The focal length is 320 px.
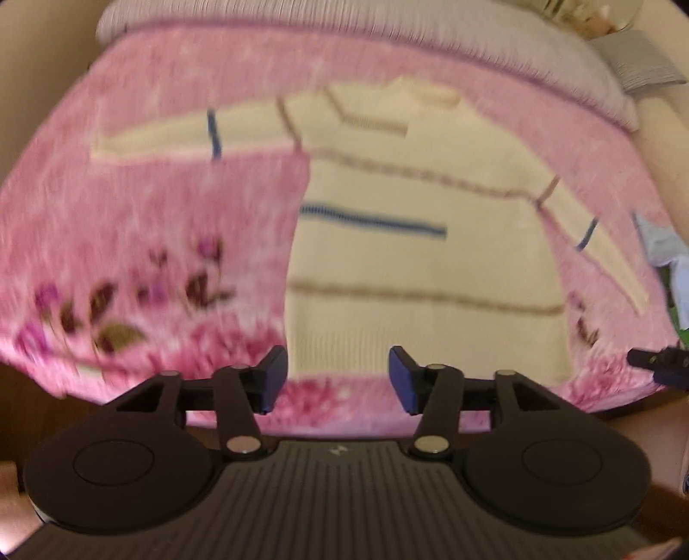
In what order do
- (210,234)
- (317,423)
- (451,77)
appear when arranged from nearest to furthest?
(317,423), (210,234), (451,77)

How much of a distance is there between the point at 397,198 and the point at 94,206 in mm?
503

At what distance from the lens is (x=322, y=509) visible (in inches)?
1.71

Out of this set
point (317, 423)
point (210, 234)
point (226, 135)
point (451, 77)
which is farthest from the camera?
point (451, 77)

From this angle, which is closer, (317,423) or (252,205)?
(317,423)

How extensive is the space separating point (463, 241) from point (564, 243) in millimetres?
269

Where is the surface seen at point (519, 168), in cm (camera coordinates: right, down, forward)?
(40.5, -23.4, 60.5)

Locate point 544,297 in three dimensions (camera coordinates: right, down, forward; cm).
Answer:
(35.2, 4.2, 46.3)

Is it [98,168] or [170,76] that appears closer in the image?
[98,168]

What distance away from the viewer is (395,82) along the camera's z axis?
0.66 m

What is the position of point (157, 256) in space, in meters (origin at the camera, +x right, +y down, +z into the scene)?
(-0.249, -0.023, 0.393)

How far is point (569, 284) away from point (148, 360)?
0.69m

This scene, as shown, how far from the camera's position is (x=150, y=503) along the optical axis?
0.04 meters

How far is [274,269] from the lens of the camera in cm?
41.9

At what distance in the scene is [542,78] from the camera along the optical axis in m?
0.77

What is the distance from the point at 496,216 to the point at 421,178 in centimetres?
15.3

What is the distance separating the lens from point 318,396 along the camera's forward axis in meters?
0.36

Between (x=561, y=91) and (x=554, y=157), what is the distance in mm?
450

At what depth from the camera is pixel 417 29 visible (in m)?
0.71

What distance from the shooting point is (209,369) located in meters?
0.35

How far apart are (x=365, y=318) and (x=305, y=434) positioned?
165mm

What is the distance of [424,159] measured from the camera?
55.1 cm
